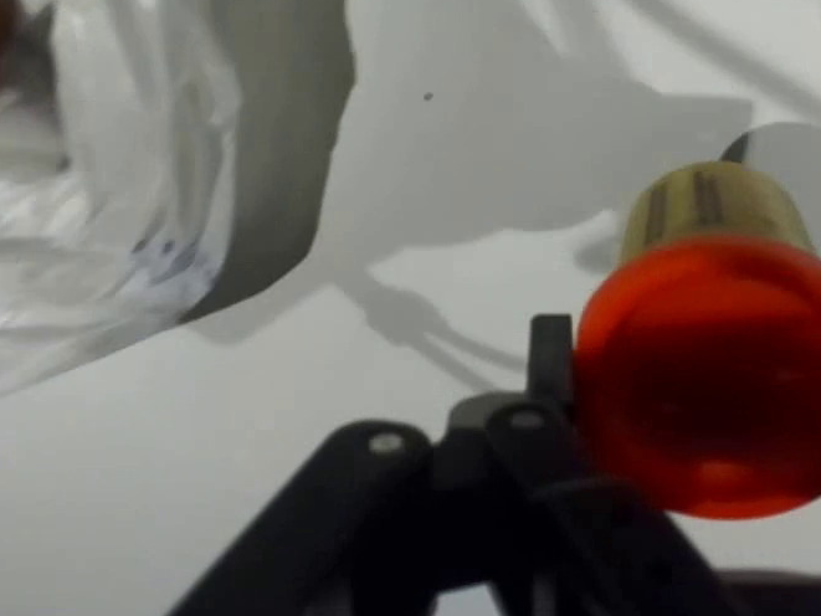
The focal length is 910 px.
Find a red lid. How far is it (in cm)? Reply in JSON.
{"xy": [728, 350], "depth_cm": 13.8}
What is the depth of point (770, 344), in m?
0.14
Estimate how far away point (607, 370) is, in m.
0.14
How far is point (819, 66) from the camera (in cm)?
23.6
